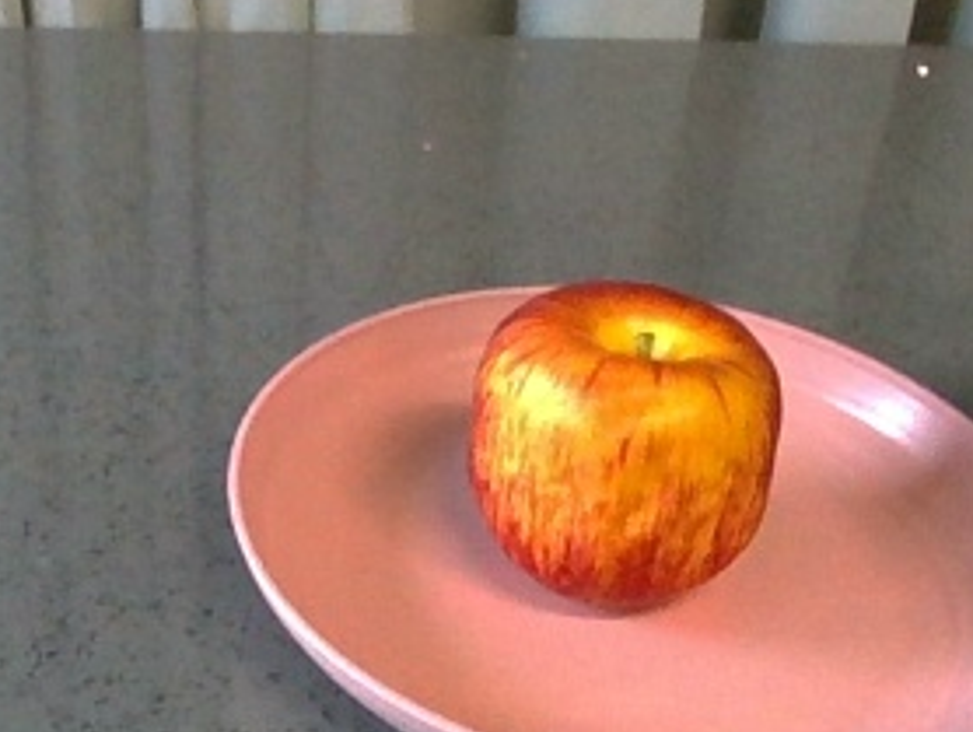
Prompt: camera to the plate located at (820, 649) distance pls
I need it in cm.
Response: 31.7 cm

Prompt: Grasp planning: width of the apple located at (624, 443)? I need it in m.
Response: 0.065 m

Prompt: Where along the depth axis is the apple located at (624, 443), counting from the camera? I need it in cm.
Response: 29.2 cm

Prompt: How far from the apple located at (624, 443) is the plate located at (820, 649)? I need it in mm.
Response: 75 mm

